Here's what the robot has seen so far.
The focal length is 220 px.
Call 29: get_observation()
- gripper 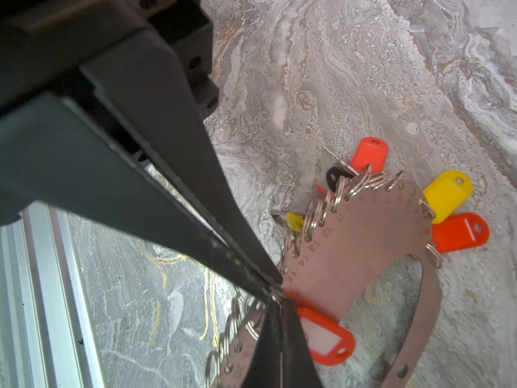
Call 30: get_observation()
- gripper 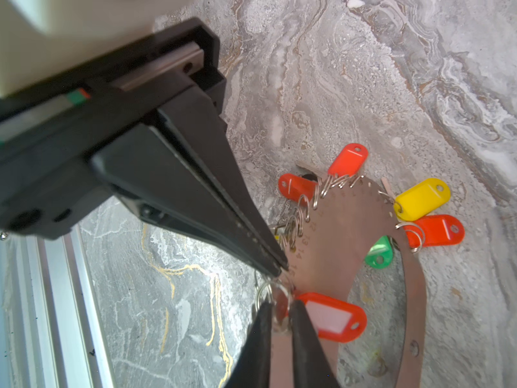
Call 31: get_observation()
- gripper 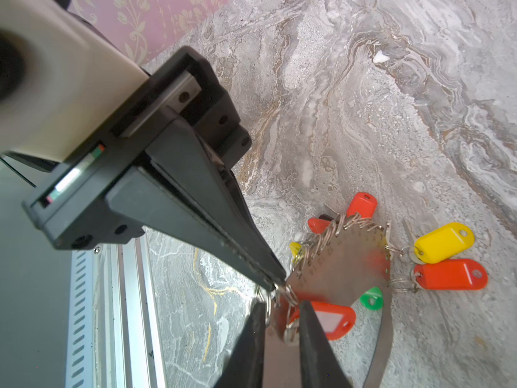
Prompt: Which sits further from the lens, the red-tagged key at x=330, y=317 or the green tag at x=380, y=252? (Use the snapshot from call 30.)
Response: green tag

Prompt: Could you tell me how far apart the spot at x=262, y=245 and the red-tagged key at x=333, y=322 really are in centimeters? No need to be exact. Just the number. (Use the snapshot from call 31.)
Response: 6

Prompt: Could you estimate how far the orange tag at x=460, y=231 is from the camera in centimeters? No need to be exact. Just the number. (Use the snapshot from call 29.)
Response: 13

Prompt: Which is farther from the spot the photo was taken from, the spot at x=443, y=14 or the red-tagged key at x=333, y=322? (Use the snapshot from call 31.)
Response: spot at x=443, y=14

